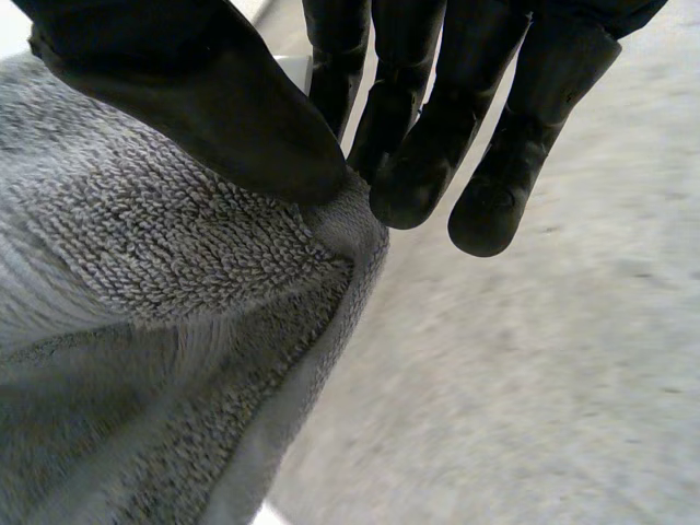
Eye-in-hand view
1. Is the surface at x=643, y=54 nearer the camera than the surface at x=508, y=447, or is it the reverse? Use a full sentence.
Weighing the surface at x=643, y=54 against the surface at x=508, y=447 for camera distance, the nearer is the surface at x=508, y=447.
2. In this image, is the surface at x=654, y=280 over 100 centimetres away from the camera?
No.
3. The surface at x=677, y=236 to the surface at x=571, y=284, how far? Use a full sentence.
The surface at x=571, y=284 lies at a distance from the surface at x=677, y=236 of about 14.7 centimetres.
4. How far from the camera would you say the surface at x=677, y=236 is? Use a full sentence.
The surface at x=677, y=236 has a depth from the camera of 56.6 centimetres.
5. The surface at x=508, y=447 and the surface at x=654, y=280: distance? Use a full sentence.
As the crow flies, the surface at x=508, y=447 to the surface at x=654, y=280 is 29.2 centimetres.
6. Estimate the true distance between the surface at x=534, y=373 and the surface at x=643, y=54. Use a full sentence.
The real-world distance between the surface at x=534, y=373 and the surface at x=643, y=54 is approximately 51.0 centimetres.
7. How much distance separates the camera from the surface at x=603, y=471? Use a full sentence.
The distance between the lens and the surface at x=603, y=471 is 52.1 centimetres.
